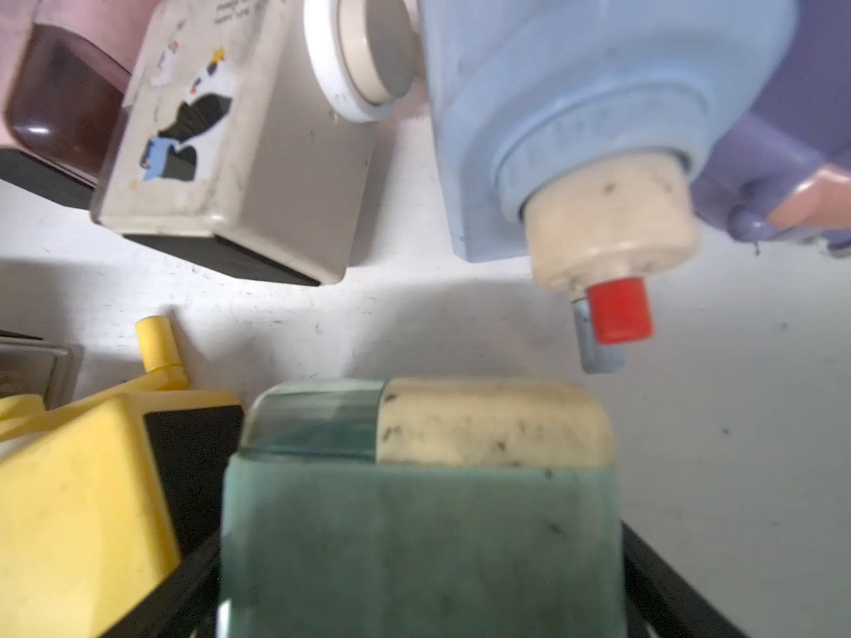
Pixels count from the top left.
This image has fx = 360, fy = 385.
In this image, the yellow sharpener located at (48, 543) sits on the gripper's left.
